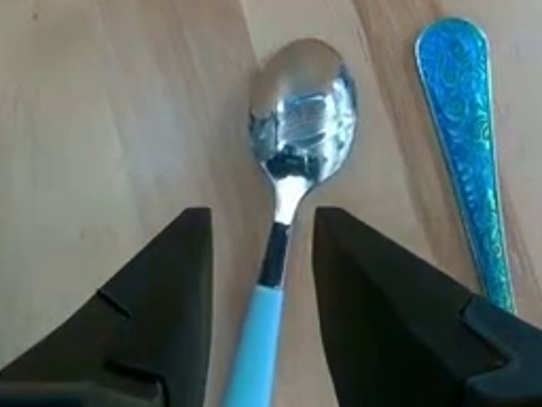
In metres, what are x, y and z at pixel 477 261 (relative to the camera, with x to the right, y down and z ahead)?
(0.056, 0.015, 0.197)

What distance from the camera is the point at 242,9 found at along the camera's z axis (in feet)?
0.636

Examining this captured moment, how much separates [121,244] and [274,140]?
52 mm

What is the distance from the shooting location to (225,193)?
0.195 m

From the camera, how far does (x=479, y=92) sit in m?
0.194

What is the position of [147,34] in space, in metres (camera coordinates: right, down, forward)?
(-0.036, -0.048, 0.193)

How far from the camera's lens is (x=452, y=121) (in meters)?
0.195

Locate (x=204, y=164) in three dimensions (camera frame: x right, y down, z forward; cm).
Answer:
(-1.9, -1.1, 19.5)

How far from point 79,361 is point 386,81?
5.96 inches

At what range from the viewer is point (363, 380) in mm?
89

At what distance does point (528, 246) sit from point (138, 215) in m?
0.109

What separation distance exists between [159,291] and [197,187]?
0.119m

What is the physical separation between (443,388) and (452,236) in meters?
0.135

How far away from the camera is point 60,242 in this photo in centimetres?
19.3

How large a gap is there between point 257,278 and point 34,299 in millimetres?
63

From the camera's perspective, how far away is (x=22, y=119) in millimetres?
192

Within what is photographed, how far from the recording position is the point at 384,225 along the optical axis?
0.197 m

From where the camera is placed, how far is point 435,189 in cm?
19.8
